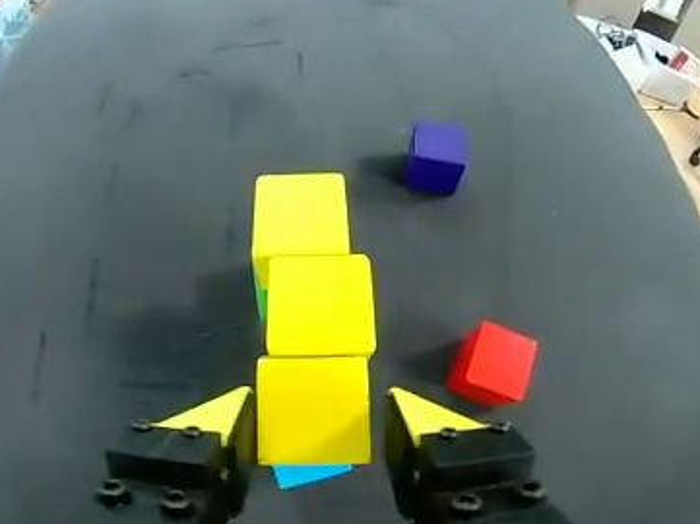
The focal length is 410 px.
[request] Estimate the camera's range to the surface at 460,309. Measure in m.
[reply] 0.215 metres
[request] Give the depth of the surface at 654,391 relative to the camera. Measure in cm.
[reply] 19.8 centimetres
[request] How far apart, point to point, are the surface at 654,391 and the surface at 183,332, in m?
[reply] 0.286 metres
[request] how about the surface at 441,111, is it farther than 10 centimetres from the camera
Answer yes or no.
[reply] yes
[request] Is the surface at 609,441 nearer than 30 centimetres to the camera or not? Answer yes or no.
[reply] yes
